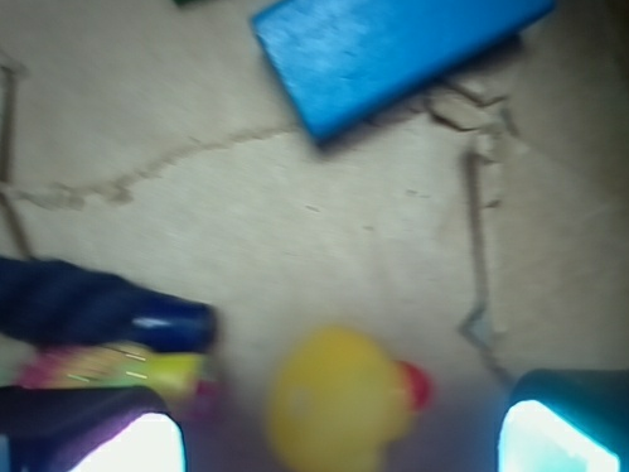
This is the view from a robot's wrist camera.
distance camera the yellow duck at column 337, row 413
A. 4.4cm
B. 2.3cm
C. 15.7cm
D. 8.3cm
D
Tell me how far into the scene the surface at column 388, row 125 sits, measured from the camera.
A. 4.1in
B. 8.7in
A
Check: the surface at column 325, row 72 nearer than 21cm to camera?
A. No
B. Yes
B
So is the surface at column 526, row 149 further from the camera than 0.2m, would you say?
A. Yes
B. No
B
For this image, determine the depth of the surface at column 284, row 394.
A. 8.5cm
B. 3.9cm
A
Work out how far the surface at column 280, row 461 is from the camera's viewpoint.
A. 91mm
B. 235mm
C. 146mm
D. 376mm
A
